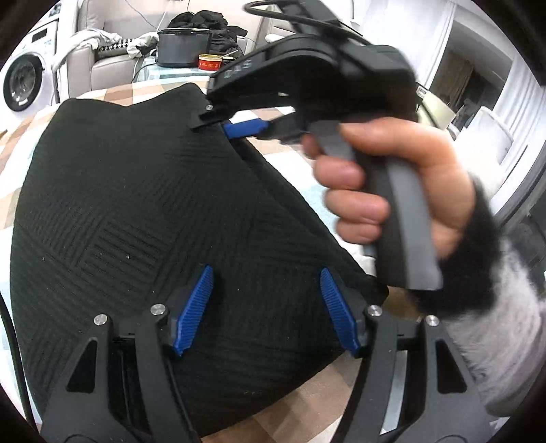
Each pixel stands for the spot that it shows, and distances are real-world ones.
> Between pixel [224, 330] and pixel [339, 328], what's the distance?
2.7 inches.
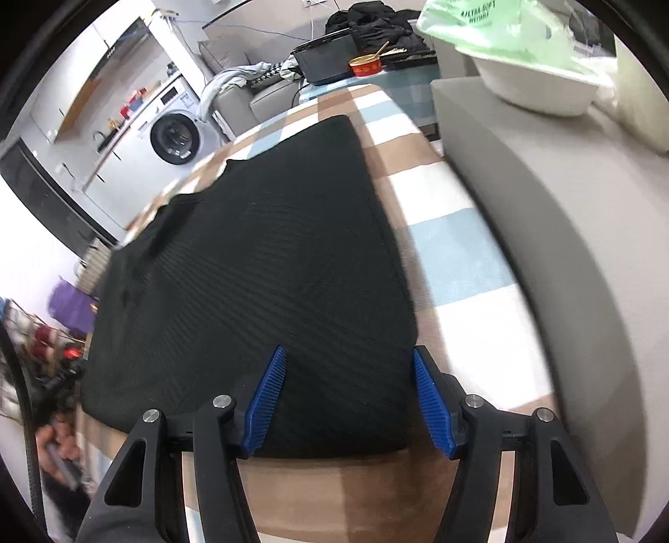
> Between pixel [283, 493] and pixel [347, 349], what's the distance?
3.8 inches.
